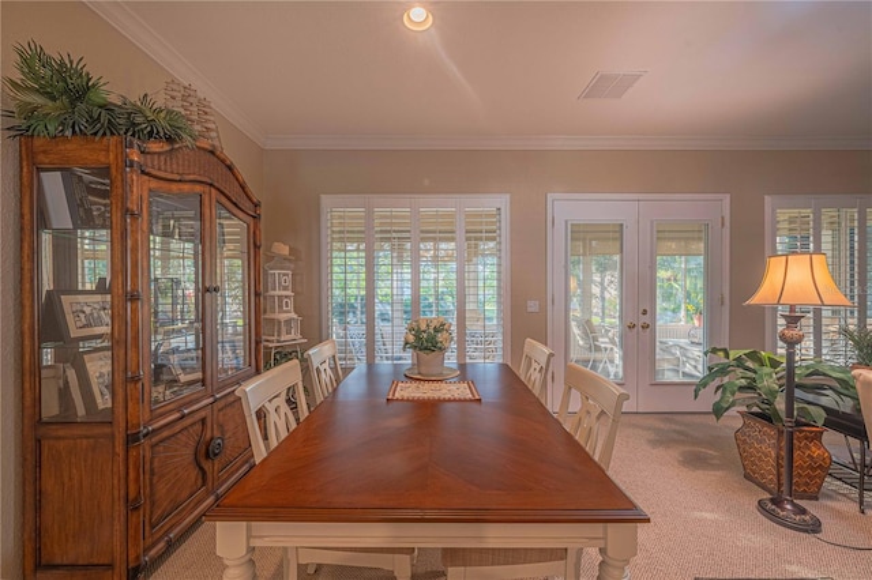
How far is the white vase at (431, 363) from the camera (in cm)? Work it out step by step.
Endpoints: (415, 363), (444, 363)
Actual size: about 16.3 cm
Apparent size = 444 - 415 = 29 px
Focal length: about 390 px
Depth = focal length * actual size / apparent size = 390 * 16.3 / 29 = 219.2 cm
